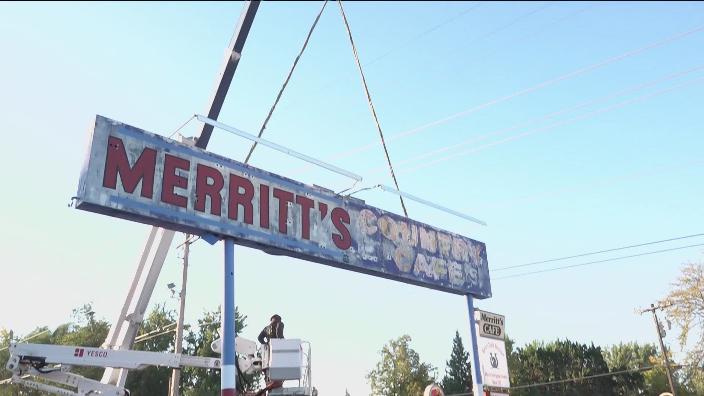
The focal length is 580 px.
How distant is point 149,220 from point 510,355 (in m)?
61.3

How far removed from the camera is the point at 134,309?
13.0m

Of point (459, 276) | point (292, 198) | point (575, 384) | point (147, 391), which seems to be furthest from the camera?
point (575, 384)

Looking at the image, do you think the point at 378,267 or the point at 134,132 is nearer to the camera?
the point at 134,132

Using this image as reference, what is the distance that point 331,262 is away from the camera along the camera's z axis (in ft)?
37.8

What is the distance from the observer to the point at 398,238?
13.2 metres

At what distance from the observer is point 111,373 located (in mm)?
13133

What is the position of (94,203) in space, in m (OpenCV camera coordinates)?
(-3.74, 0.08, 8.36)

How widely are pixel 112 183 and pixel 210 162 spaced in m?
1.84

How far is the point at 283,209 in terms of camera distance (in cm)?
1086

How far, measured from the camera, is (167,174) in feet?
31.0

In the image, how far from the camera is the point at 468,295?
14719 millimetres

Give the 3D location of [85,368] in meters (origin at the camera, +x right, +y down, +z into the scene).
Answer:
(-18.90, 12.07, 40.81)

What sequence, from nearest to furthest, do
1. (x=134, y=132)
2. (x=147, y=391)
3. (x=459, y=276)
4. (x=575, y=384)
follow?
(x=134, y=132)
(x=459, y=276)
(x=147, y=391)
(x=575, y=384)

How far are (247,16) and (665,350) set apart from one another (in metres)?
33.1

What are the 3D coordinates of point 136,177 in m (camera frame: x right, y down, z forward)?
(-3.38, -0.32, 9.04)

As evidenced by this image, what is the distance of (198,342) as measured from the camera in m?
44.2

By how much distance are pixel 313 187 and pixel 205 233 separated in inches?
109

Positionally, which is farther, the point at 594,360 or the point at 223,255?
the point at 594,360

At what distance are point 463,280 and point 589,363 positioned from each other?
55.9 metres

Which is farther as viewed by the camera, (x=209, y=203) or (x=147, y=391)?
(x=147, y=391)

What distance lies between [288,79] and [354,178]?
283 cm

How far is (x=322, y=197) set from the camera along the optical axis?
1175 centimetres
